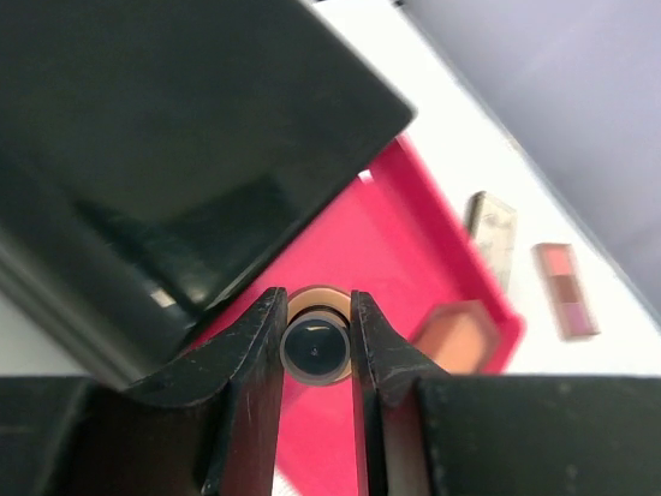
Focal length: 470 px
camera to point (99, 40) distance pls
Roughly 7.2 inches.
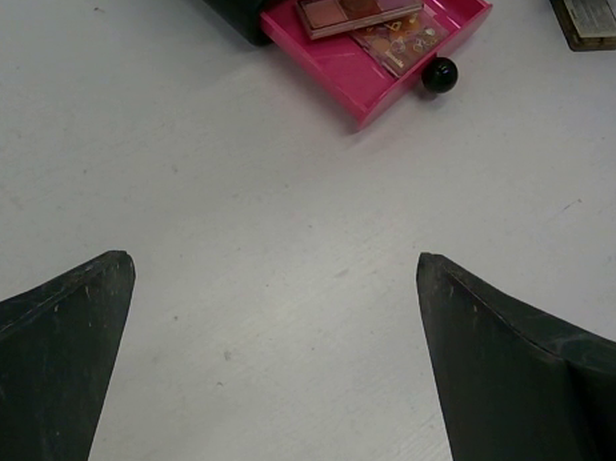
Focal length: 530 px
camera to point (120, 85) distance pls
Roughly 17.0 inches.
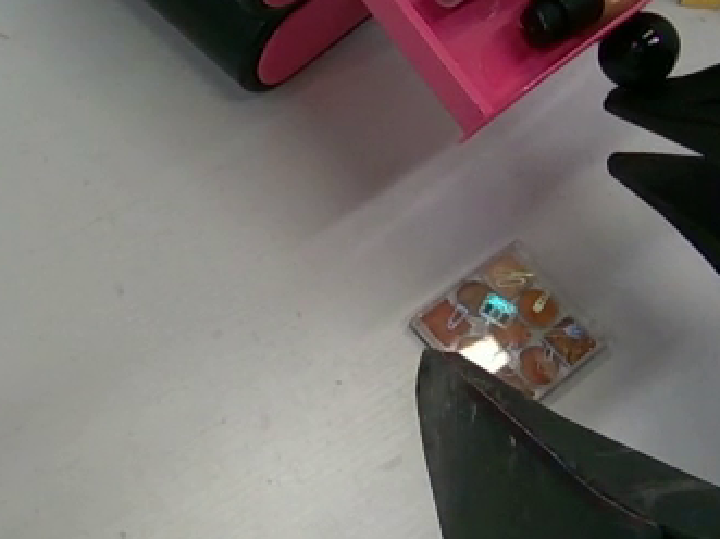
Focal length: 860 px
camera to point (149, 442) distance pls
Roughly 15.1 inches.
